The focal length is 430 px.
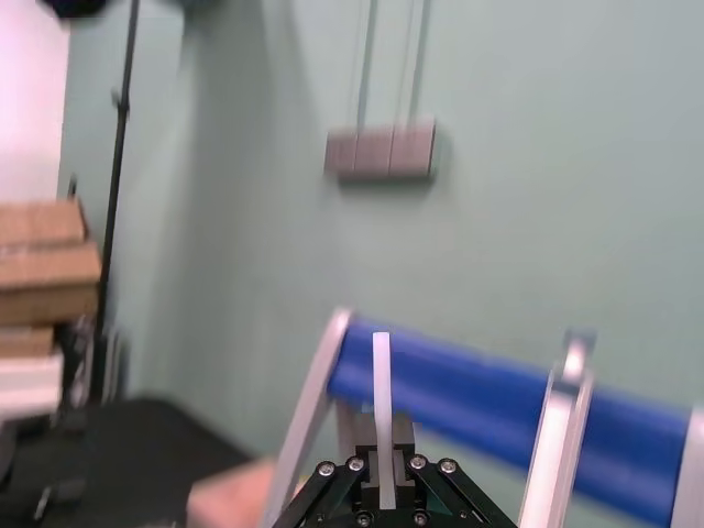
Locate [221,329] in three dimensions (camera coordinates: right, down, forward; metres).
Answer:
(-0.378, 0.164, 1.214)

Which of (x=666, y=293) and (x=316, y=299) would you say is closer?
(x=666, y=293)

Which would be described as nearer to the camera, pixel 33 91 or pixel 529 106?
pixel 529 106

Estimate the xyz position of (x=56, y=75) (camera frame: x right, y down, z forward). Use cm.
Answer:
(-152.5, -99.7, 218.3)

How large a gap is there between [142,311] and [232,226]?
1.988 ft

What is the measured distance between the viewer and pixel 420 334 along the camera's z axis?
31.35 inches

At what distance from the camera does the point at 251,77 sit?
3.823ft

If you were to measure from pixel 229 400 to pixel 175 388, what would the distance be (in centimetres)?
29.6

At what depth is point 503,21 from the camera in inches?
28.19

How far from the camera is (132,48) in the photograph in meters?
1.082

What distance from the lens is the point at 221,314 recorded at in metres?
1.217

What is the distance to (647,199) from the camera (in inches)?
22.74

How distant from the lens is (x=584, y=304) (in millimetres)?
621

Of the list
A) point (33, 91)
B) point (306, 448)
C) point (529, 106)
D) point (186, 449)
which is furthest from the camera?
point (33, 91)

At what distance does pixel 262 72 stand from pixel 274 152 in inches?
9.19

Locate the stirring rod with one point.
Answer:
(382, 369)

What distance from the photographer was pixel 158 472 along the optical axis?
1.863 ft

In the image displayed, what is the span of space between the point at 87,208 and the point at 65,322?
61.2cm
